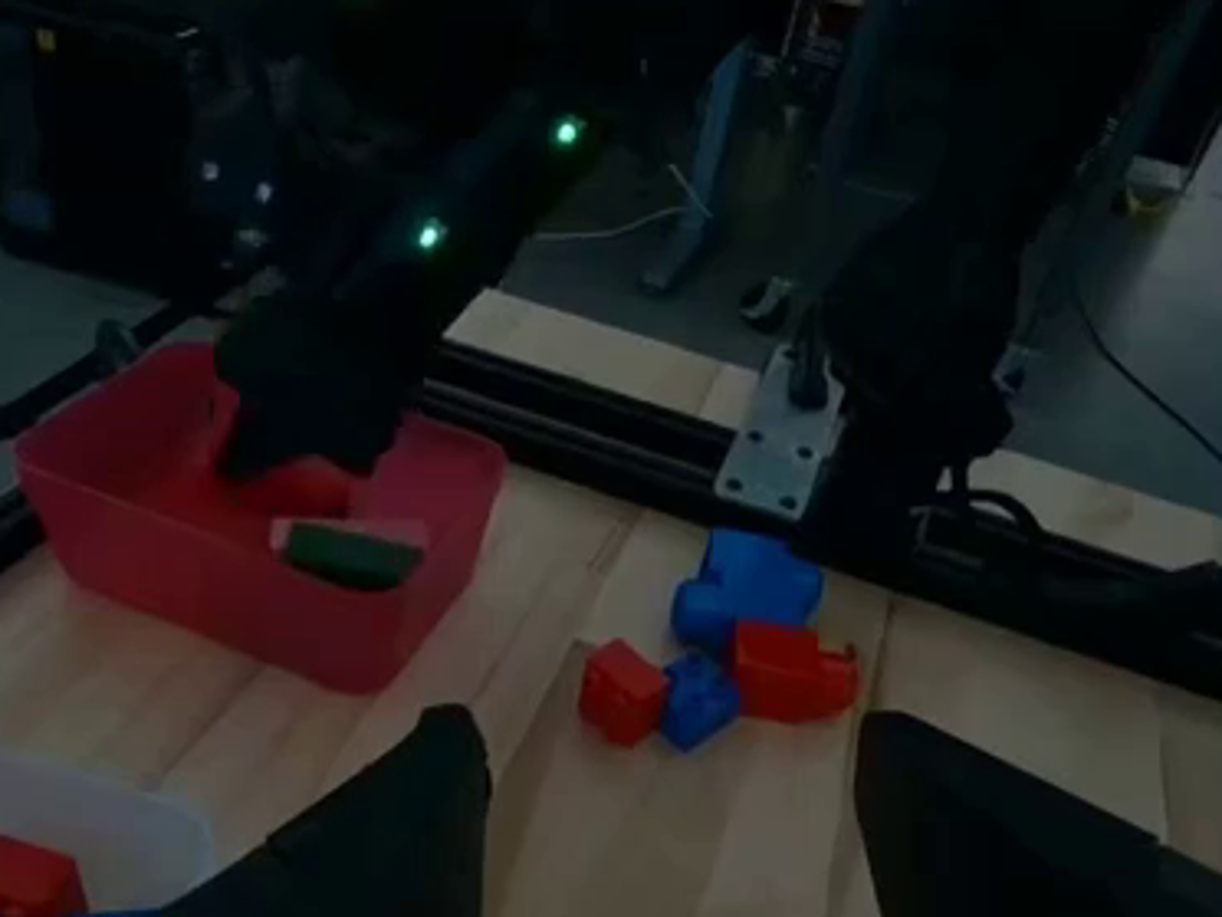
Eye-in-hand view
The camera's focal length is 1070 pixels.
| the red block at pixel (622, 681) - width | 37 mm |
| viewer distance to the red block at pixel (622, 681) | 443 mm |
